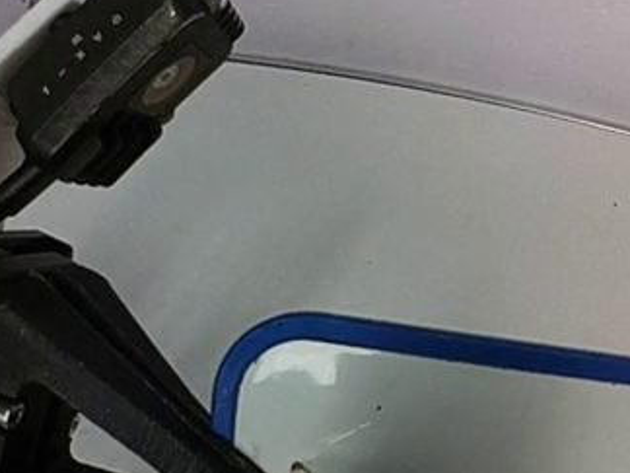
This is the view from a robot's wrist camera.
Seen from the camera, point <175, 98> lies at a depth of 0.156 m.
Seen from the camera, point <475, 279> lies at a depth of 0.413 m.
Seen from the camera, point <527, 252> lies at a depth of 0.428 m.
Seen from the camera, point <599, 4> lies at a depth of 0.510 m.
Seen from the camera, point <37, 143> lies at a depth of 0.130 m.
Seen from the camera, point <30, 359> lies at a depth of 0.125 m.
